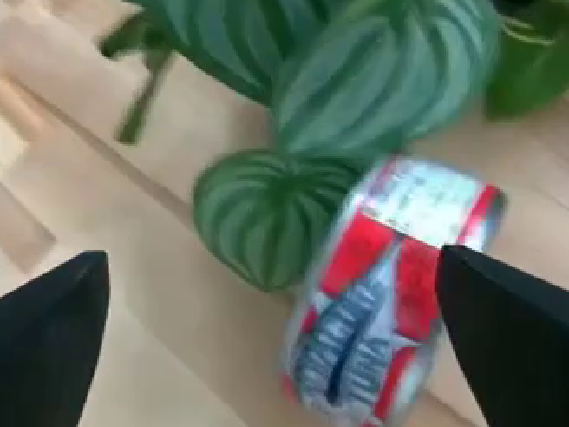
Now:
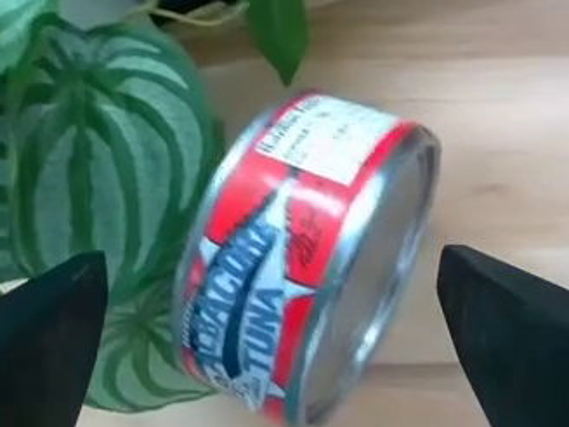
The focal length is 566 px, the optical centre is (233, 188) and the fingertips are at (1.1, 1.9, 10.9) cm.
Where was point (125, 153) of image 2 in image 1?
[405, 63]
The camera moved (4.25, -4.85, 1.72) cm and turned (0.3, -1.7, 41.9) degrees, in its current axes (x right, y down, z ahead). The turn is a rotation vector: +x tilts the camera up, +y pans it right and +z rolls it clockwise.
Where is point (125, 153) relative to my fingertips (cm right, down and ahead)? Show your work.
In image 1: (405, 63)
Lens distortion: small
With the camera's turn undone = (405, 63) rotated by (-0.3, 1.7, -41.9) degrees = (294, -24)
Parallax in y = -24 − 153 = -177 px
Pixels from centre = -24 − 188 = -212 px
Depth = (focal length × move down − pixels from centre × move ahead) ÷ parallax = (566 × (-4.85) − (-212) × 1.72) ÷ (-177) = (-2745.1 − (-364.64)) ÷ (-177) = -2380.46 ÷ (-177) = 13.4 cm
Right of the camera = (x − centre x) × depth ÷ focal length = (125 − 233) × 13.4 ÷ 566 = -2.6 cm
Down from the camera = (y − centre y) × depth ÷ focal length = (153 − 188) × 13.4 ÷ 566 = -0.8 cm
Offset = (right, down, depth) − fingertips = (-2.6, -0.8, 13.4) − (1.1, 1.9, 10.9) = (-3.7, -2.7, 2.5) cm
Would the fingertips close on that exact spot? no
